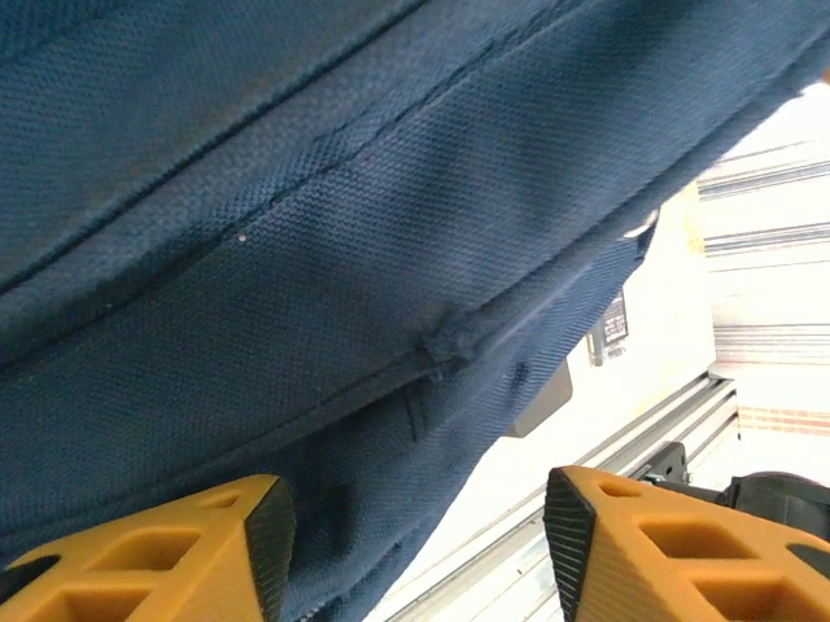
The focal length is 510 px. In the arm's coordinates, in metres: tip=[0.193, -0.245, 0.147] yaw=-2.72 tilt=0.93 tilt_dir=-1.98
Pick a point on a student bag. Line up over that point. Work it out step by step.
Student bag: pixel (326, 235)
Spot straight below the gripper: (393, 486)
Error right in the image ≈ -0.026 m
Error up in the image ≈ 0.043 m
Image right, in the arm's axes = (cos(yaw), sin(yaw)) = (cos(-2.72), sin(-2.72)) = (-0.912, -0.409)
Image up, in the arm's axes = (-sin(yaw), cos(yaw)) = (0.409, -0.912)
Move = error right × image right + error up × image up = -0.026 × (-0.912, -0.409) + 0.043 × (0.409, -0.912) = (0.041, -0.029) m
Target = tip + move = (0.193, -0.245) + (0.041, -0.029) = (0.234, -0.274) m
Distance to move = √(0.041² + (-0.029)²) = 0.050 m
Already lined up (within 0.02 m)? 0.050 ≥ 0.02, so no
